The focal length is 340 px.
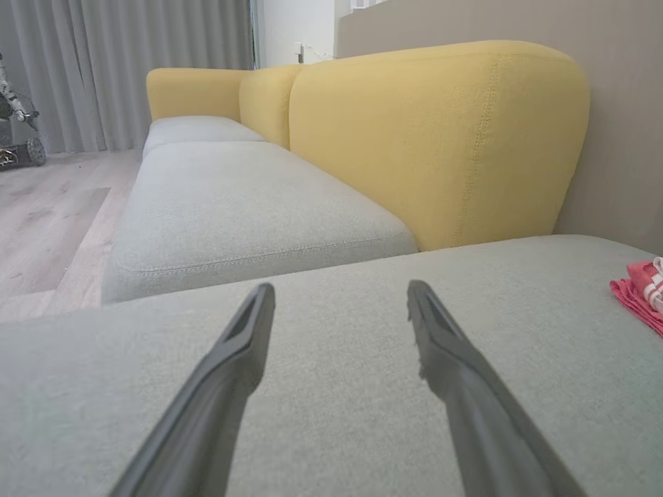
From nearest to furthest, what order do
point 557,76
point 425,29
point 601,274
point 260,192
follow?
point 601,274, point 557,76, point 260,192, point 425,29

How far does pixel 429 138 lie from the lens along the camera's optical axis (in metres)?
0.663

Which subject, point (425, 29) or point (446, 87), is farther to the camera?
point (425, 29)

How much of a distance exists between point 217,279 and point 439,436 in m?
0.401

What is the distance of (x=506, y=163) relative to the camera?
0.599m

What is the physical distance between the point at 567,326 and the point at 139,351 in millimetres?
388

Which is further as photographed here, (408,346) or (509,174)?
(509,174)

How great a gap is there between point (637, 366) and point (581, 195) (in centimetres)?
54.6

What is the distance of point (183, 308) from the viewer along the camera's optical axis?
34.3cm

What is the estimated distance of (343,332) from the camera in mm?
298

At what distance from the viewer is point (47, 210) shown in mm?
1652

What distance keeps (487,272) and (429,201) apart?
0.296 meters

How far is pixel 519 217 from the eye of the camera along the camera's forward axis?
665 millimetres

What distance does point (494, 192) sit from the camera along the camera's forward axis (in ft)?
2.026

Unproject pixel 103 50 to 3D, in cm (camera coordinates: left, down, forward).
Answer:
(192.0, -166.9, 286.1)

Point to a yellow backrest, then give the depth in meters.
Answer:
[435,137], 0.649 meters

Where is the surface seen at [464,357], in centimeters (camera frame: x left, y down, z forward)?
(-3.0, 2.4, 7.3)

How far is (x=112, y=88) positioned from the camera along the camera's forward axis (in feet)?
9.783
